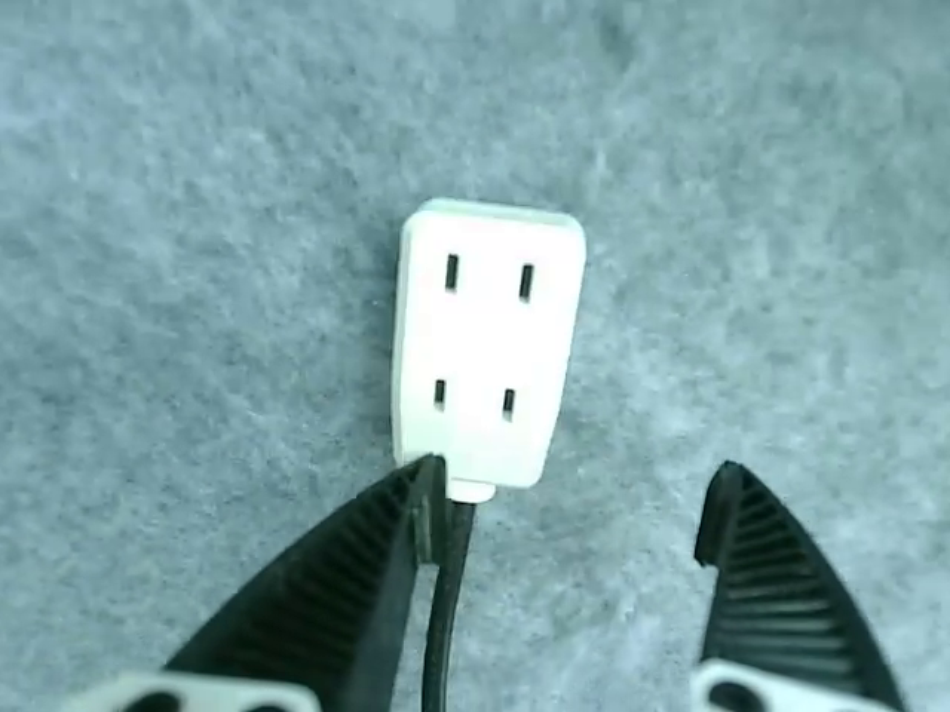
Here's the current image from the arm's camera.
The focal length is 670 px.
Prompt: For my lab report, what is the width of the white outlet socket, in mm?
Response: 30

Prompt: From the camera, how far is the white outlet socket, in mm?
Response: 113

